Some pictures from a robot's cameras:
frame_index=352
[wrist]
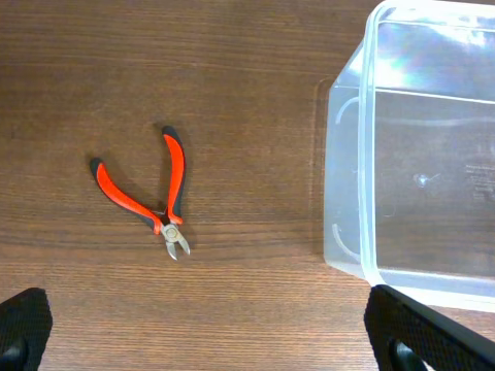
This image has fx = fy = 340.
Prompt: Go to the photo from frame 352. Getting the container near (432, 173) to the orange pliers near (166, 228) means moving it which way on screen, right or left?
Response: left

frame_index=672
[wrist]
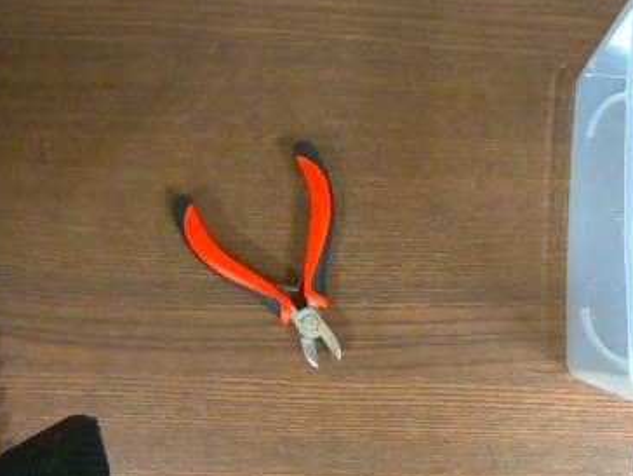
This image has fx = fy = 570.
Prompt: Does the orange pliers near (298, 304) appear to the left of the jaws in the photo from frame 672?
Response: yep

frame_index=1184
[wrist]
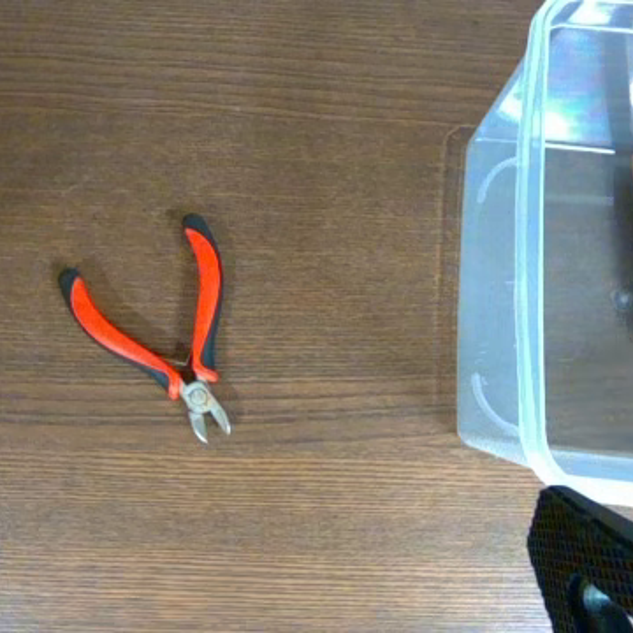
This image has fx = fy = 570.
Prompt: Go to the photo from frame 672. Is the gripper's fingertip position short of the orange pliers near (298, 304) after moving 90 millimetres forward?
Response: yep

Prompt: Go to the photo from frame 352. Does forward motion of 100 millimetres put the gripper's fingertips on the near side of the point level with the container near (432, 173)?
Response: yep

